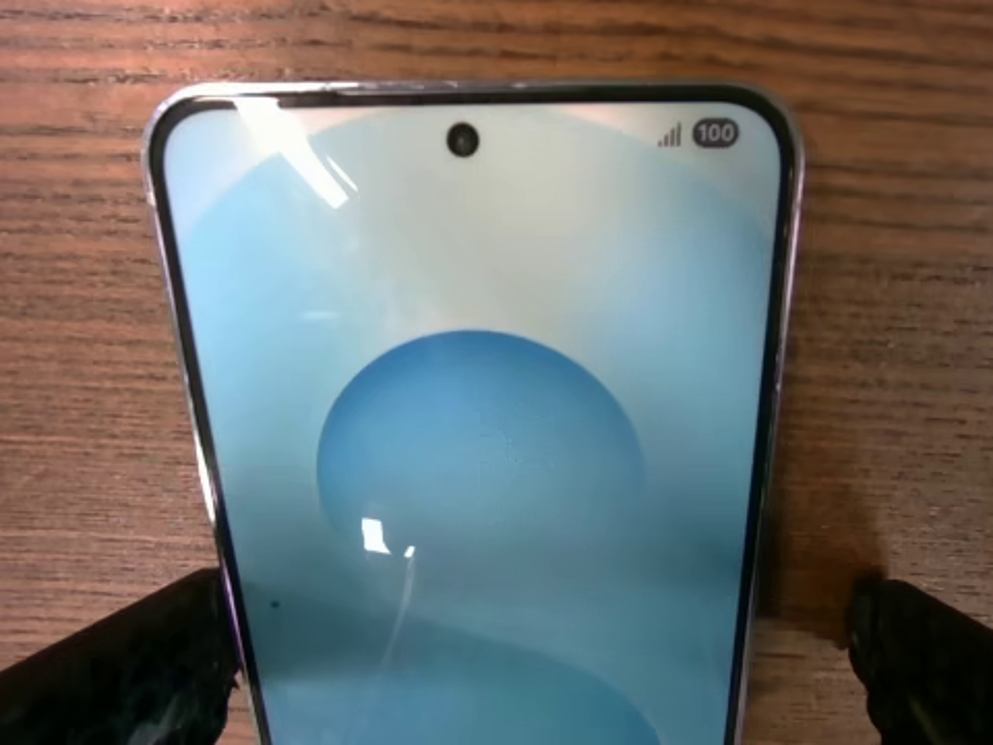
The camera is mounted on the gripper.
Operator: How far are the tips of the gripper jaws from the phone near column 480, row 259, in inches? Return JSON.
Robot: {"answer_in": 2.0}
